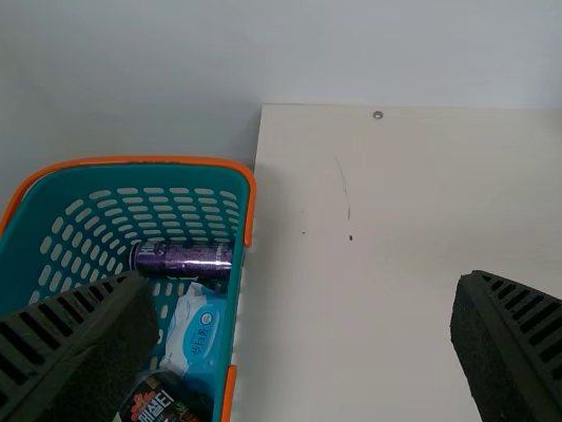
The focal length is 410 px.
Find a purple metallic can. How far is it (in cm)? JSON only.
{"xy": [181, 259], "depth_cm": 58.3}
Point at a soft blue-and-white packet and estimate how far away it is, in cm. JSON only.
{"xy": [197, 332], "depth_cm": 54.8}
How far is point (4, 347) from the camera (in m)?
0.08
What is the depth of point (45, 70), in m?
0.55
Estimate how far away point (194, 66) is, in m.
0.55
